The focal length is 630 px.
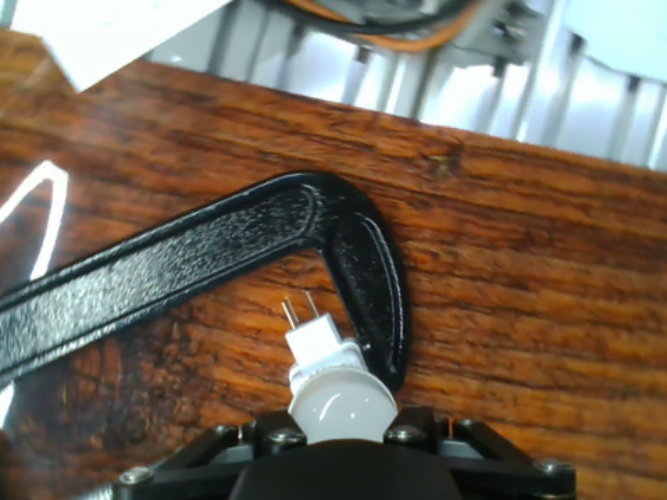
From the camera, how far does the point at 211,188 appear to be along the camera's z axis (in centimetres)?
36.5

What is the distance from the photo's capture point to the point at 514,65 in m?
0.364

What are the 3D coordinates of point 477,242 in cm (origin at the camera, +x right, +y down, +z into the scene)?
(8.5, -0.4, 36.6)

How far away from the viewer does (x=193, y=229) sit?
356 millimetres

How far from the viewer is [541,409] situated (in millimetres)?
369

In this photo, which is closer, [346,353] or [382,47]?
[346,353]

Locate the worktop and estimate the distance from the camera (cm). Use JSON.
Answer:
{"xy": [605, 320], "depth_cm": 36.8}

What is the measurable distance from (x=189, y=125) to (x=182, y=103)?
1.3 centimetres

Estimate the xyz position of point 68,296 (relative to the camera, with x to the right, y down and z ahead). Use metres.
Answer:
(-0.147, 0.026, 0.357)

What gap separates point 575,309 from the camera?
368 mm

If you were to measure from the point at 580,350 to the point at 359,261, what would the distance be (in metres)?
0.143

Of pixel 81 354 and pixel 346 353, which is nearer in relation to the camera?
pixel 346 353

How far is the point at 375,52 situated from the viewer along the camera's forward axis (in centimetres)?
36.4

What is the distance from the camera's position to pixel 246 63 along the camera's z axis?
363 millimetres

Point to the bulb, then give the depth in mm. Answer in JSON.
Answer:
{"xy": [332, 389], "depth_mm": 248}

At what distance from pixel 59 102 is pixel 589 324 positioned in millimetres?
332

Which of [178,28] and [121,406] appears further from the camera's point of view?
[121,406]

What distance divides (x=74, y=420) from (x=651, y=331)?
1.115ft

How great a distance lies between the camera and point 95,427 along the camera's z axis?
367 millimetres
